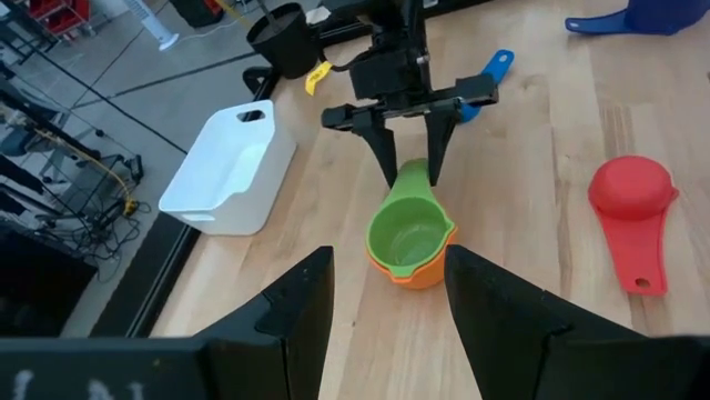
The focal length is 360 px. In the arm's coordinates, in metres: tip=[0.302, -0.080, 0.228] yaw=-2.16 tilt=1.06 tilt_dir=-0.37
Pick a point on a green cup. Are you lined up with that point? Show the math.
Green cup: pixel (411, 229)
Going straight down, the gripper lands: below the image
Gap right in the image ≈ -0.036 m
Gap up in the image ≈ 0.154 m
Image right, in the arm's axes = (cos(yaw), sin(yaw)) = (cos(-2.16), sin(-2.16)) = (-0.556, -0.831)
Image up, in the arm's axes = (-sin(yaw), cos(yaw)) = (0.831, -0.556)
Move = gap right · image right + gap up · image up = -0.036 · (-0.556, -0.831) + 0.154 · (0.831, -0.556) = (0.148, -0.056) m
Target = tip + move = (0.302, -0.080) + (0.148, -0.056) = (0.450, -0.136) m
Length of the move = √(0.148² + (-0.056)²) = 0.158 m
Lined up (within 0.02 m)? 0.158 ≥ 0.02, so no
